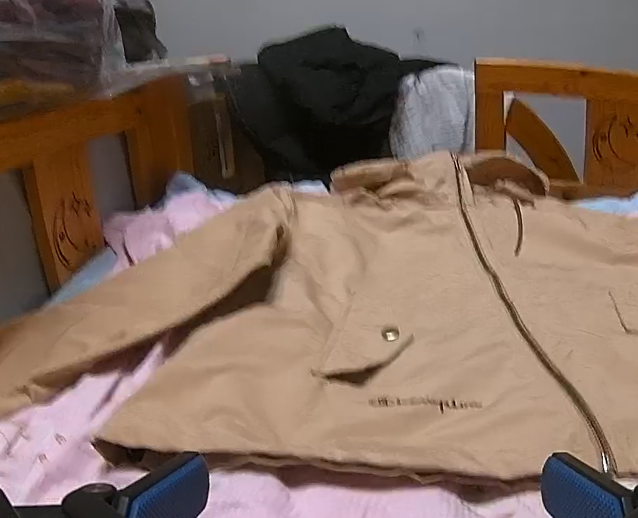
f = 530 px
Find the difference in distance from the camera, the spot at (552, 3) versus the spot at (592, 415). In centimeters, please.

It's 169.9 cm deeper.

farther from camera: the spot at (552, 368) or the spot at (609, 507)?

The spot at (552, 368), I'd say.

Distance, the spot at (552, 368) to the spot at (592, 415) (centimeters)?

It comes to 7.4 cm.

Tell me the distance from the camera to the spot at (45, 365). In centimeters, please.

Approximately 39.8 cm.

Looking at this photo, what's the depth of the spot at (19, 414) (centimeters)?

I'd estimate 34.7 cm.

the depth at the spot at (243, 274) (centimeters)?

44.9 cm from the camera.

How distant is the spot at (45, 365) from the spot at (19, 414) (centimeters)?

Around 5.8 cm, point to point.

